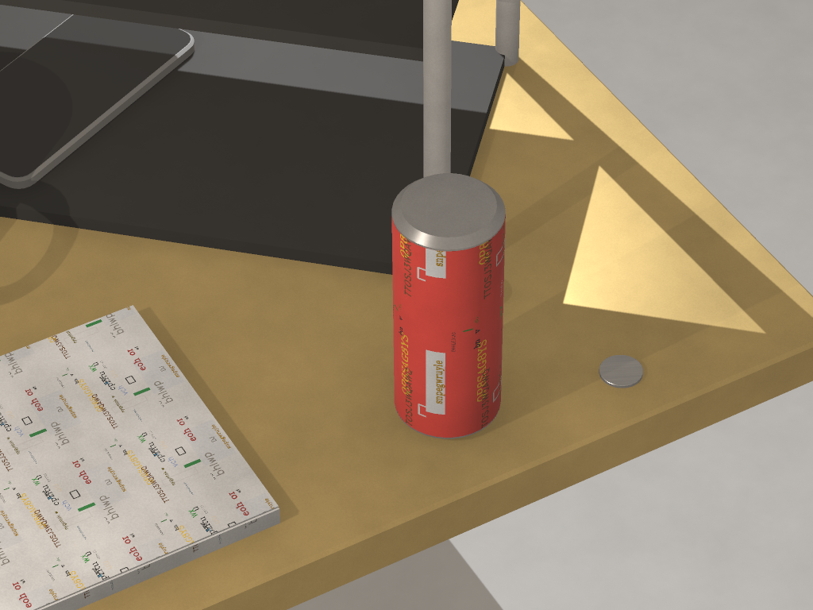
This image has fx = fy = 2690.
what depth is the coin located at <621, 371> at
136 centimeters
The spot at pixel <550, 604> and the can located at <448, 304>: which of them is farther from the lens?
the spot at pixel <550, 604>
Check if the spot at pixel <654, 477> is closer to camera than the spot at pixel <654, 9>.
yes
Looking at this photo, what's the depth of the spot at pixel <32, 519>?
128 centimeters
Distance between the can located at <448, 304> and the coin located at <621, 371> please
14 centimeters
